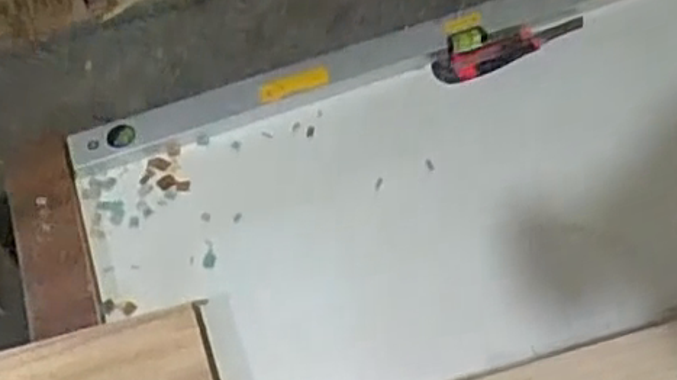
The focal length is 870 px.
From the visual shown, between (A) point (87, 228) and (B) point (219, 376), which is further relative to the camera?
(A) point (87, 228)

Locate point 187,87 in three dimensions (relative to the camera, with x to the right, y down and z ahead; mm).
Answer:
(-395, -269, 2289)

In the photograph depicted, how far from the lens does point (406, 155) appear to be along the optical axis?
1.053 meters

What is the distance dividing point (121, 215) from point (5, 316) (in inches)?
15.56

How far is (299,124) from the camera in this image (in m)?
1.059

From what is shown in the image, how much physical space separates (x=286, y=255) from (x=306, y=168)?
4.52 inches

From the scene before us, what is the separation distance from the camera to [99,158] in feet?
3.385

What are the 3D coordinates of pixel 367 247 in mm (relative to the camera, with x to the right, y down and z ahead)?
(34, 66, 1003)

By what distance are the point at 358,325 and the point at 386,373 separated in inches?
2.55

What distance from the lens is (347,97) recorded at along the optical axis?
3.524 feet

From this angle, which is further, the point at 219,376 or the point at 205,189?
the point at 205,189

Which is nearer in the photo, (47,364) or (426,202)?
(47,364)

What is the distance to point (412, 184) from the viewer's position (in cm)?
103.7

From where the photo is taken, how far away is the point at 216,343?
90.2 centimetres

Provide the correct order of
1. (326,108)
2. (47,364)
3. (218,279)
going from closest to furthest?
(47,364)
(218,279)
(326,108)

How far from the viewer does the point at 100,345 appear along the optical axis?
0.868 meters

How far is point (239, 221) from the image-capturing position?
3.296 feet

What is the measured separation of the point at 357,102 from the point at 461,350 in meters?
0.335

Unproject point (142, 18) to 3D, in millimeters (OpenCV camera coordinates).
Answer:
(-479, -421, 2136)

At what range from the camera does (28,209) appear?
1.006 m

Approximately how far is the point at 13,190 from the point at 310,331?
1.248ft

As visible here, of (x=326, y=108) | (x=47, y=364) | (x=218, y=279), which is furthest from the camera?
(x=326, y=108)

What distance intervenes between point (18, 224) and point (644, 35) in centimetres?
81.9
